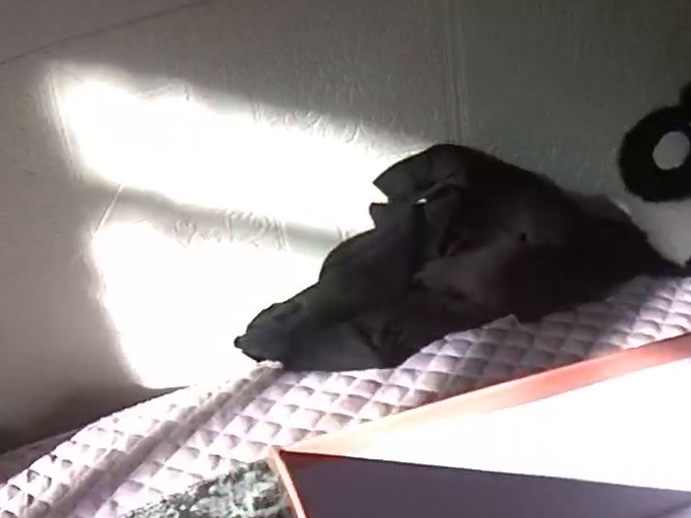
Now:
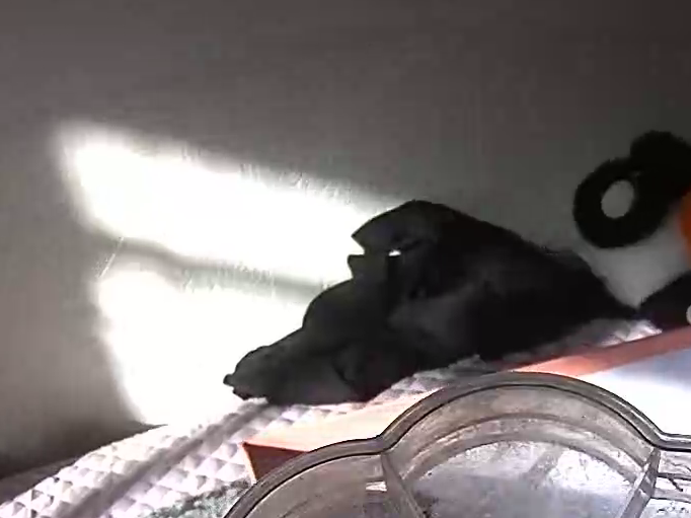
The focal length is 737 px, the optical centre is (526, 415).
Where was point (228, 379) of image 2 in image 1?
[238, 341]
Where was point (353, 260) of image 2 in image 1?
[375, 208]
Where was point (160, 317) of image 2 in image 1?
[162, 274]
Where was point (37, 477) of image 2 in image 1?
[32, 456]
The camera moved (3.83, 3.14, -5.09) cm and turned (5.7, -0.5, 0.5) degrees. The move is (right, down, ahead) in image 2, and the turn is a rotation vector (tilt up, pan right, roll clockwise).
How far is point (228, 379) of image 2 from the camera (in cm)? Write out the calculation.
Match in image 1: (238, 341)
Lens distortion: too large to triangulate
Depth by eye ≈ 66.2 cm
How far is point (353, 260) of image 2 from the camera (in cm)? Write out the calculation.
Match in image 1: (375, 208)
Lens distortion: too large to triangulate
Depth by eye ≈ 69.5 cm
